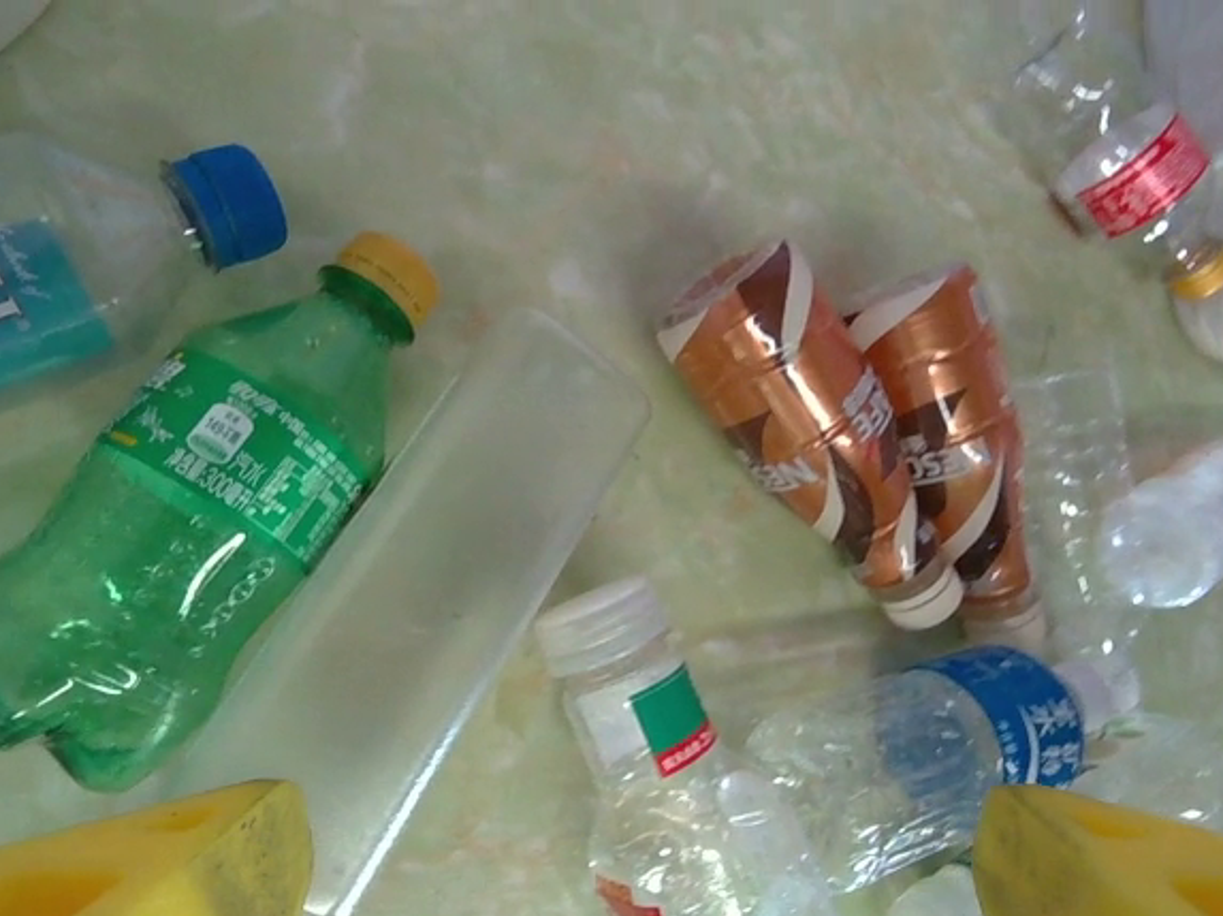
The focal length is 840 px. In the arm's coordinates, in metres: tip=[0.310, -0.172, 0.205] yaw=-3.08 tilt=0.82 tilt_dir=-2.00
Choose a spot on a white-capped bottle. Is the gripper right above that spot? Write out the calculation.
White-capped bottle: pixel (675, 812)
Spot straight below the gripper: (402, 716)
Offset right in the picture: about 0.084 m
Offset up in the picture: about -0.029 m
Picture right, in the arm's axes = (cos(yaw), sin(yaw)) = (cos(-3.08), sin(-3.08)) = (-0.998, -0.062)
Picture up, in the arm's axes = (-sin(yaw), cos(yaw)) = (0.062, -0.998)
Move = offset right * picture right + offset up * picture up = 0.084 * (-0.998, -0.062) + (-0.029) * (0.062, -0.998) = (-0.086, 0.024) m
New position = tip + move = (0.310, -0.172) + (-0.086, 0.024) = (0.224, -0.148) m
Length of the move = sqrt((-0.086)^2 + 0.024^2) = 0.089 m
Lined up (within 0.02 m)? 0.089 >= 0.02, so no
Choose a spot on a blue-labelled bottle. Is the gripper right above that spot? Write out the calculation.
Blue-labelled bottle: pixel (974, 735)
Spot straight below the gripper: (402, 716)
Offset right in the picture: about 0.203 m
Offset up in the picture: about -0.009 m
Picture right, in the arm's axes = (cos(yaw), sin(yaw)) = (cos(-3.08), sin(-3.08)) = (-0.998, -0.062)
Picture up, in the arm's axes = (-sin(yaw), cos(yaw)) = (0.062, -0.998)
Move = offset right * picture right + offset up * picture up = 0.203 * (-0.998, -0.062) + (-0.009) * (0.062, -0.998) = (-0.203, -0.004) m
New position = tip + move = (0.310, -0.172) + (-0.203, -0.004) = (0.107, -0.176) m
Length of the move = sqrt((-0.203)^2 + (-0.004)^2) = 0.203 m
Lined up (within 0.02 m)? 0.203 >= 0.02, so no
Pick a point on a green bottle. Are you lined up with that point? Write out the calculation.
Green bottle: pixel (184, 554)
Spot straight below the gripper: (402, 716)
Offset right in the picture: about -0.054 m
Offset up in the picture: about 0.038 m
Picture right, in the arm's axes = (cos(yaw), sin(yaw)) = (cos(-3.08), sin(-3.08)) = (-0.998, -0.062)
Picture up, in the arm's axes = (-sin(yaw), cos(yaw)) = (0.062, -0.998)
Move = offset right * picture right + offset up * picture up = -0.054 * (-0.998, -0.062) + 0.038 * (0.062, -0.998) = (0.056, -0.035) m
New position = tip + move = (0.310, -0.172) + (0.056, -0.035) = (0.366, -0.207) m
Length of the move = sqrt(0.056^2 + (-0.035)^2) = 0.066 m
Lined up (within 0.02 m)? 0.066 >= 0.02, so no
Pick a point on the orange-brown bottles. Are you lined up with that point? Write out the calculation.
Orange-brown bottles: pixel (846, 428)
Spot straight below the gripper: (402, 716)
Offset right in the picture: about 0.144 m
Offset up in the picture: about 0.096 m
Picture right, in the arm's axes = (cos(yaw), sin(yaw)) = (cos(-3.08), sin(-3.08)) = (-0.998, -0.062)
Picture up, in the arm's axes = (-sin(yaw), cos(yaw)) = (0.062, -0.998)
Move = offset right * picture right + offset up * picture up = 0.144 * (-0.998, -0.062) + 0.096 * (0.062, -0.998) = (-0.138, -0.105) m
New position = tip + move = (0.310, -0.172) + (-0.138, -0.105) = (0.172, -0.277) m
Length of the move = sqrt((-0.138)^2 + (-0.105)^2) = 0.173 m
Lined up (within 0.02 m)? 0.173 >= 0.02, so no
